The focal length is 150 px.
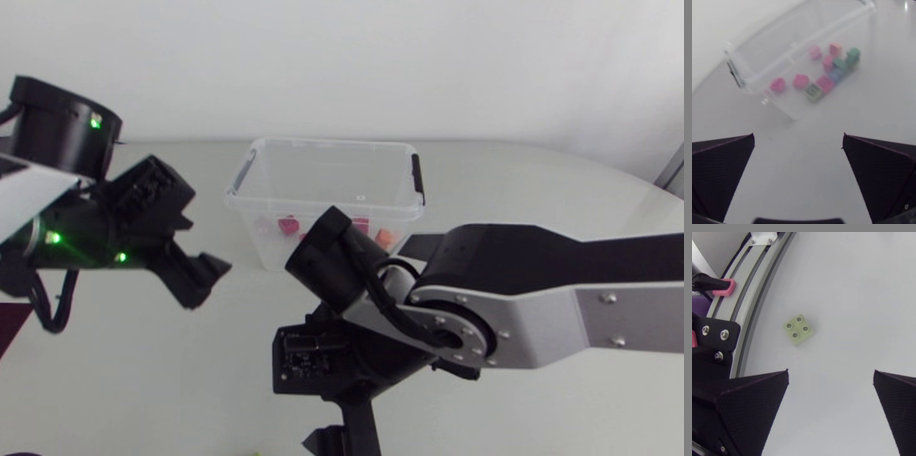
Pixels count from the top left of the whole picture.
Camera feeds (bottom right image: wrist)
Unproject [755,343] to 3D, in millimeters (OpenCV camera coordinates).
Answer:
(-75, -1, 224)

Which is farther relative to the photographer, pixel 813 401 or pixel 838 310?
pixel 838 310

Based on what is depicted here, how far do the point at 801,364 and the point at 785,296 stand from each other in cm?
11.2

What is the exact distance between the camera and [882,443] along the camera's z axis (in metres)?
0.165

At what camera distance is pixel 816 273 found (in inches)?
9.70

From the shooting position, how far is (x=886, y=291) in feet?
0.739

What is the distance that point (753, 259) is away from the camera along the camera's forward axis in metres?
0.221

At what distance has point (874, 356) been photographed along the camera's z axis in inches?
7.89

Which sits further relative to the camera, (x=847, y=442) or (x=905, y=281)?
(x=905, y=281)

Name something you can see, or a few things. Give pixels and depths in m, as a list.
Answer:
- tabletop (892, 303): 0.218 m
- loose brick (798, 329): 0.200 m

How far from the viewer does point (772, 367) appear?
0.212m

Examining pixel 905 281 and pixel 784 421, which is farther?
pixel 905 281

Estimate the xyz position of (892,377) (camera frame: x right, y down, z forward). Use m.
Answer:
(0.049, 0.020, 0.072)

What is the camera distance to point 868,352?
0.665ft

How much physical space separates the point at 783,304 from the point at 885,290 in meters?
0.181

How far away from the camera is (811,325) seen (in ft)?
0.727

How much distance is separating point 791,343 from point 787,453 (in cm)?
16.6

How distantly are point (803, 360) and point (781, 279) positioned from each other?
0.147 meters
